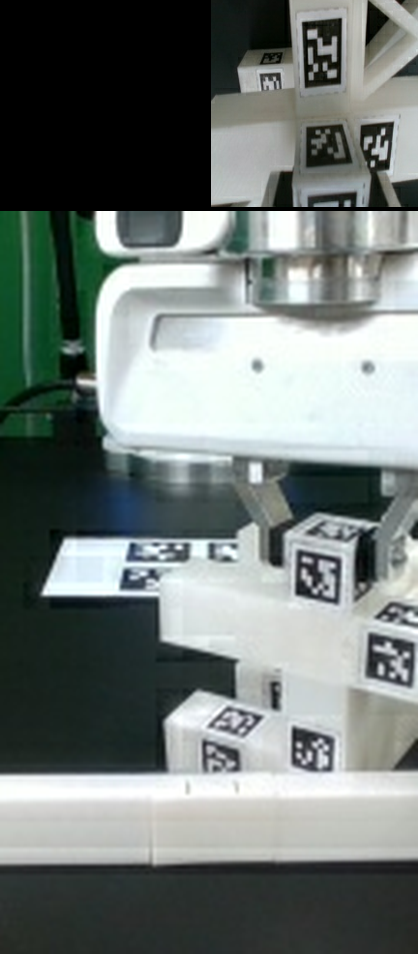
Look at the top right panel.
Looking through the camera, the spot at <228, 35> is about 0.17 meters away.
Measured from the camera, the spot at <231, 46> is 0.17 meters away.
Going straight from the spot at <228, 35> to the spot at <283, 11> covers 0.06 meters.
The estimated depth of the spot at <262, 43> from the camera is 0.17 meters.
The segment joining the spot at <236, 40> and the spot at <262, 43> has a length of 0.03 meters.
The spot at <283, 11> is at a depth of 0.17 meters.
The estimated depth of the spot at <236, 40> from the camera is 0.17 meters.
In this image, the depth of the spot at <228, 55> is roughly 0.17 meters.
